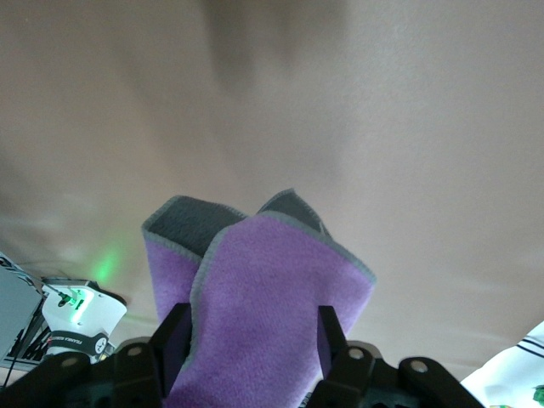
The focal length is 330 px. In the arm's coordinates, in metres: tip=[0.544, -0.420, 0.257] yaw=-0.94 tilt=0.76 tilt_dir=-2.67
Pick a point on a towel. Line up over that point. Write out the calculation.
Towel: at (263, 297)
Going straight down, the gripper lands at: (299, 81)
Error right in the image ~ 0.004 m
Error up in the image ~ 0.018 m (measured parallel to the ground, though from here the point appears below the landing spot)
Image right, in the arm's axes = (cos(yaw), sin(yaw)) = (cos(-0.94), sin(-0.94)) = (0.590, -0.808)
Image up, in the arm's axes = (-sin(yaw), cos(yaw)) = (0.808, 0.590)
Move = error right * image right + error up * image up = 0.004 * (0.590, -0.808) + 0.018 * (0.808, 0.590) = (0.017, 0.007) m
New position = tip + move = (0.544, -0.420) + (0.017, 0.007) = (0.561, -0.413) m
Length of the move = sqrt(0.017**2 + 0.007**2) = 0.018 m
Lined up to begin with (within 0.02 m)? 0.018 < 0.02, so yes
